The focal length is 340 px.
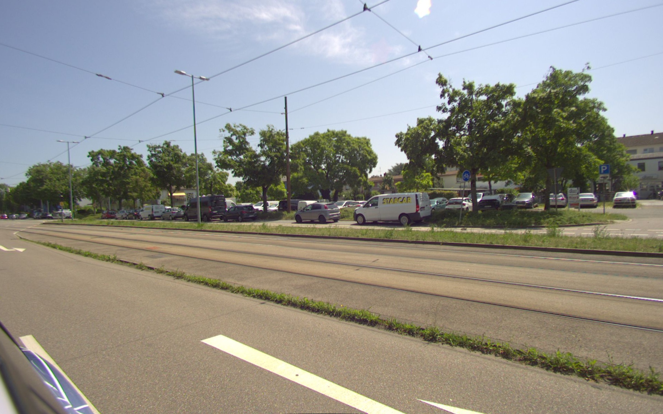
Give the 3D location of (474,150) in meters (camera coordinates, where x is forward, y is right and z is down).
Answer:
(20.34, 8.77, -3.20)

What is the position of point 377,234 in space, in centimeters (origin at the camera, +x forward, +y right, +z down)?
(1250, 187, 101)

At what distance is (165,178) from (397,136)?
33.5m

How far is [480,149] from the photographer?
2360 cm

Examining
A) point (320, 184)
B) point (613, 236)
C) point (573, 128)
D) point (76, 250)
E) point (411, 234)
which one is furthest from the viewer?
point (320, 184)

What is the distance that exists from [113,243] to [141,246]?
298 centimetres

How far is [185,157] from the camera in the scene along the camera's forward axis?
4547 cm

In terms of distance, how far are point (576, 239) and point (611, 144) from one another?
4366 centimetres

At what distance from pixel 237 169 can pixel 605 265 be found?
30335 mm

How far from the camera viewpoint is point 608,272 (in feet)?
19.9

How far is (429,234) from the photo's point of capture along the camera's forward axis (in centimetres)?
1165

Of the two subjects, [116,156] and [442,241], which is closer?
[442,241]

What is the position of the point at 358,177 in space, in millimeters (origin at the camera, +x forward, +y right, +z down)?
(55058, 5097, -4400)

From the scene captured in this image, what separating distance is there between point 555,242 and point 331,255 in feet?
19.3

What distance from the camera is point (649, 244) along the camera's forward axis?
7985mm

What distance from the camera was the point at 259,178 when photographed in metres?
32.5

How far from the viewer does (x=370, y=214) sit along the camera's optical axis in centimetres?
2197

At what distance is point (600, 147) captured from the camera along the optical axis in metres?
41.5

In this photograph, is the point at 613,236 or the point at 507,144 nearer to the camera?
the point at 613,236

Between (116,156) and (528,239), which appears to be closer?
(528,239)

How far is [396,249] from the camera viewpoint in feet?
31.7

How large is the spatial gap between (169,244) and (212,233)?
4440 millimetres

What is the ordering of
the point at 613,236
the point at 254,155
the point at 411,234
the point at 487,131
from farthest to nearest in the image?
the point at 254,155
the point at 487,131
the point at 411,234
the point at 613,236
